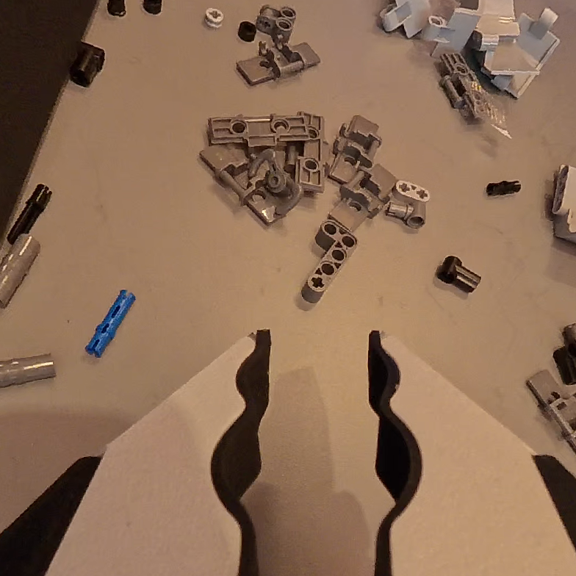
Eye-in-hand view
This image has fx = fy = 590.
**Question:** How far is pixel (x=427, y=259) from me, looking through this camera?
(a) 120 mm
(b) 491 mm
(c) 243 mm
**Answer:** c

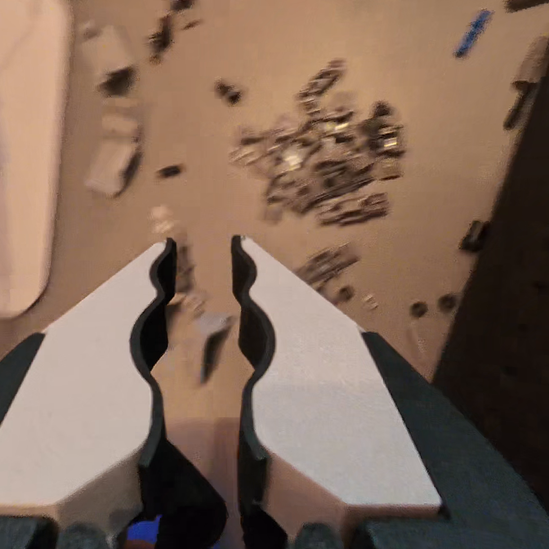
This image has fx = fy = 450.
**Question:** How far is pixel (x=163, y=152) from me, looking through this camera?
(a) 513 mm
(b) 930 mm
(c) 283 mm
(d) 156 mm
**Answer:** c

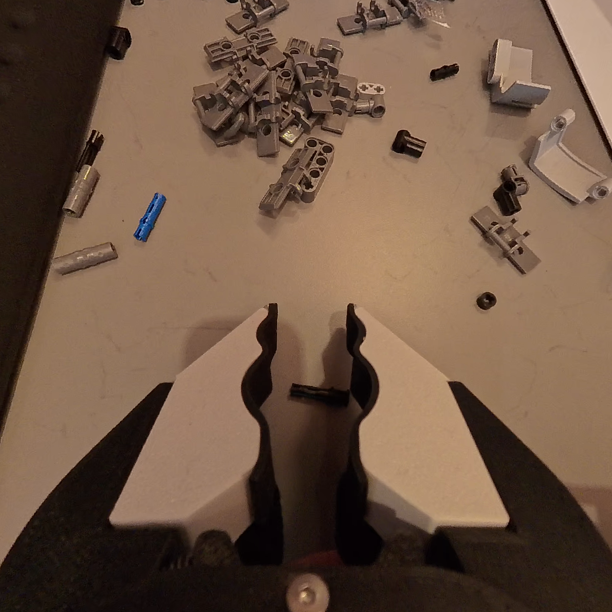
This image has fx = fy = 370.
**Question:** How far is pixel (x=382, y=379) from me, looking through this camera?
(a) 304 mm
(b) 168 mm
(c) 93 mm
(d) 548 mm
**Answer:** c

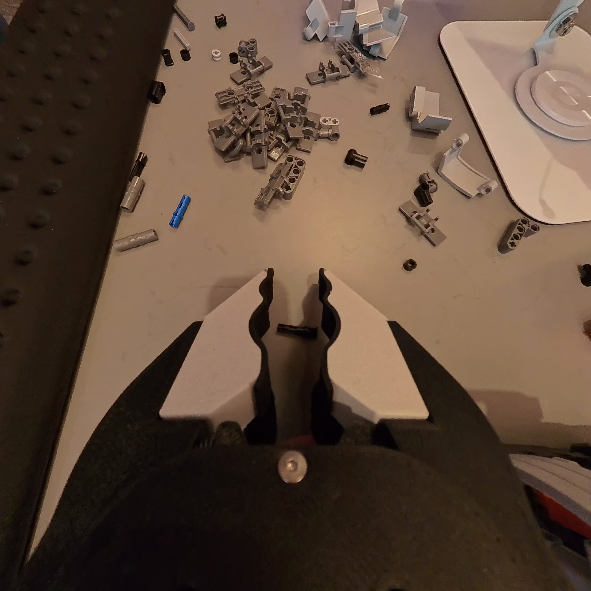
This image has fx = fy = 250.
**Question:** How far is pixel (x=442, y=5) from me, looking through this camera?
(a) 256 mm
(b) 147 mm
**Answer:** a

